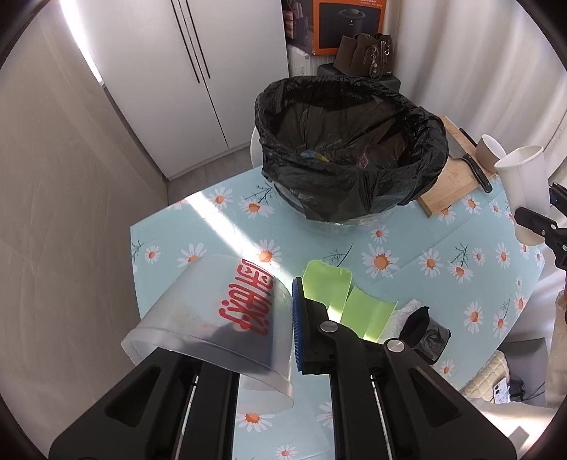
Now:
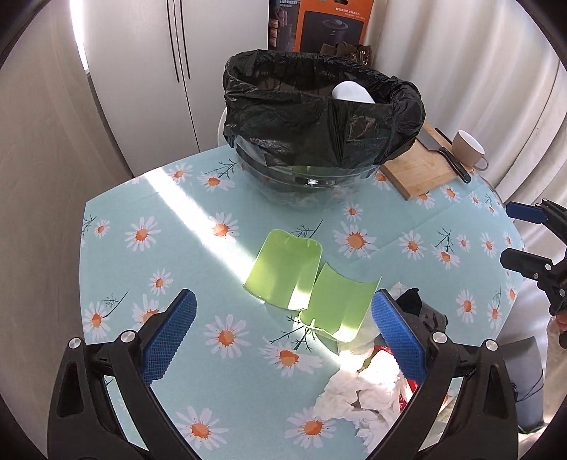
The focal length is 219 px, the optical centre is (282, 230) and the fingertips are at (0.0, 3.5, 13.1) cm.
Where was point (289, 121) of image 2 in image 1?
[325, 184]
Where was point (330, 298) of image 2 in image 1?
[357, 315]
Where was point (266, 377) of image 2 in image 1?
[305, 376]
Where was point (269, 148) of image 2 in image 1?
[307, 202]
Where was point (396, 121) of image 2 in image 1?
[420, 174]
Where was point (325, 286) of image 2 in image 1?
[354, 305]
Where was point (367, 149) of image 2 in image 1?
[393, 199]
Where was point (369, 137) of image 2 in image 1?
[395, 192]
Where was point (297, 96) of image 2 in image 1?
[331, 167]
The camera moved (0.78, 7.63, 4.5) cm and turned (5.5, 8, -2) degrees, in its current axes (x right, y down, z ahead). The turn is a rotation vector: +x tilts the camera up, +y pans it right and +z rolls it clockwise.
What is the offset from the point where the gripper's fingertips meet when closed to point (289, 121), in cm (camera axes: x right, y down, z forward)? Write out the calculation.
In image 1: (325, 184)
Lens distortion: too large to triangulate
Depth ≈ 18.3 cm
Right of the camera ≈ 0.6 cm
Down from the camera ≈ -10.0 cm
From the fingertips = (right, down, depth) − fingertips = (0.6, -10.0, 18.3) − (0.0, 3.5, 13.1) = (0.6, -13.5, 5.2) cm
Would closing now pinch that exact spot? no
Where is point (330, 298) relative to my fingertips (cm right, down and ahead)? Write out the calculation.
In image 1: (357, 315)
Lens distortion: too large to triangulate
Depth ≈ 24.5 cm
Right of the camera ≈ 5.6 cm
Down from the camera ≈ 8.1 cm
From the fingertips = (right, down, depth) − fingertips = (5.6, 8.1, 24.5) − (0.0, 3.5, 13.1) = (5.6, 4.6, 11.4) cm
Would closing now pinch that exact spot? no
